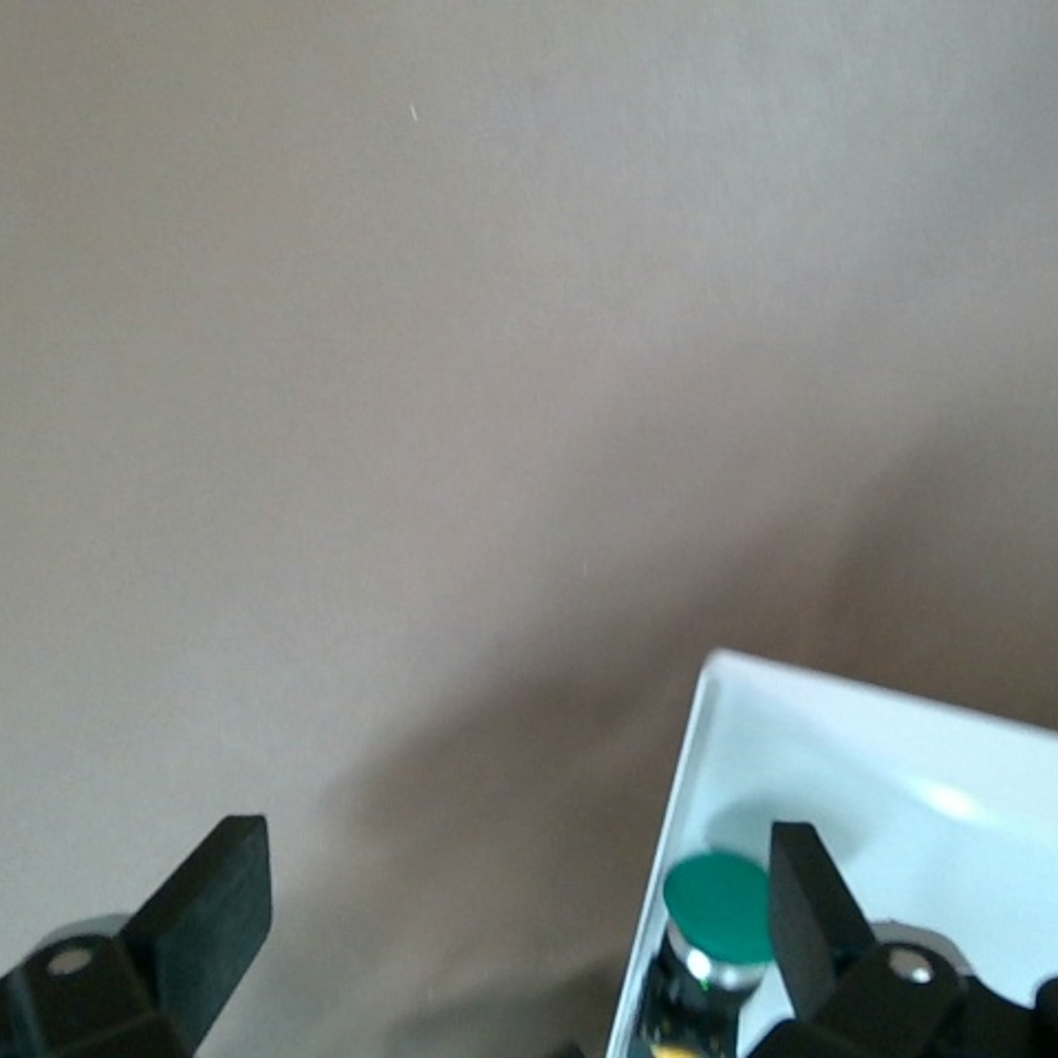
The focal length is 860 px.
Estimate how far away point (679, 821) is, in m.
0.242
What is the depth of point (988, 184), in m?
0.258
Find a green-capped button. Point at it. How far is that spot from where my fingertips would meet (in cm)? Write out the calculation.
Where the fingertips would meet: at (526, 842), depth ≈ 16.4 cm
Green-capped button: at (717, 891), depth ≈ 23.4 cm
Ahead = object depth − fingertip depth = 23.4 − 16.4 = 7.0 cm
Right of the fingertips ≈ 4.8 cm
Down from the fingertips ≈ 3.9 cm
Distance = √(ahead² + right² + down²) = √(7.0² + 4.8² + 3.9²) = 9.3 cm
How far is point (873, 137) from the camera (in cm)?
26.0
